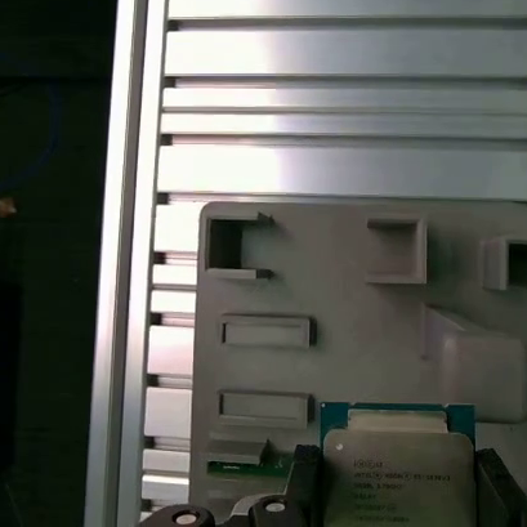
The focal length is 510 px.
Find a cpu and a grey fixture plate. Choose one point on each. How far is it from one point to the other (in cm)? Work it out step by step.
Cpu: pixel (394, 467), depth ≈ 12.0 cm
Grey fixture plate: pixel (369, 321), depth ≈ 31.3 cm
Offset across the image ≈ 1.4 cm
Depth offset = 31.3 - 12.0 = 19.3 cm
Straight-line distance = sqrt(offset across the image^2 + depth offset^2) = sqrt(1.4^2 + 19.3^2) = 19.4 cm
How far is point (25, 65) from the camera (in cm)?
121.3
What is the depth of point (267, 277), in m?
0.313
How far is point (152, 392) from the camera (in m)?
0.328
